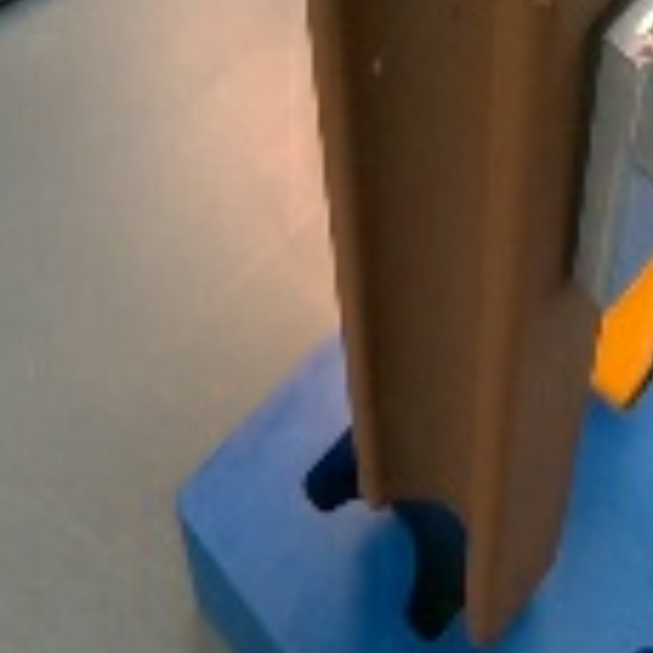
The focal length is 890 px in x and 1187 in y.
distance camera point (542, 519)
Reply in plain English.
Looks like 0.196 m.
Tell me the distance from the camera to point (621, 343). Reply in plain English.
Roughly 0.247 m from the viewpoint.
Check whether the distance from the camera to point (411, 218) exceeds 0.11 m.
yes
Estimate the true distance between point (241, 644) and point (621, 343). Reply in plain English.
Approximately 0.129 m.
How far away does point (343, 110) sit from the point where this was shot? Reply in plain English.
0.147 m, roughly.
